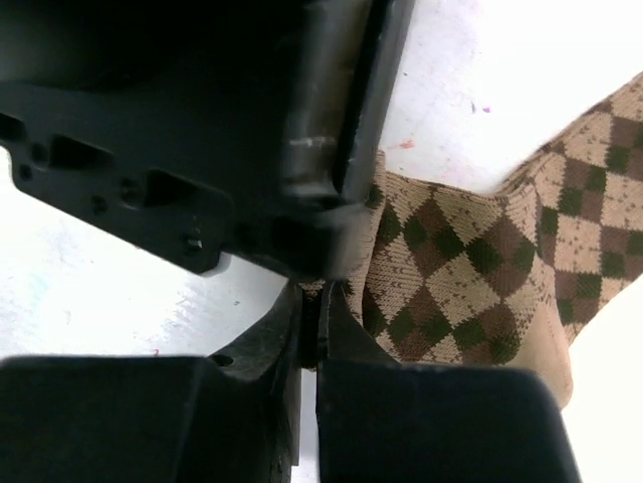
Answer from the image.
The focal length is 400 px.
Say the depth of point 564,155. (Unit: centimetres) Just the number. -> 17.6
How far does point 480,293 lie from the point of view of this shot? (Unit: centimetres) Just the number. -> 16.1
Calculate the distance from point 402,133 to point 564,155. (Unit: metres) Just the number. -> 0.075
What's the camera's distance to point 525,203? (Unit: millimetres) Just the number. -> 158
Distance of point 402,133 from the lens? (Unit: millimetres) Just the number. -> 170
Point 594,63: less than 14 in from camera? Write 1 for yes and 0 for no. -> 1
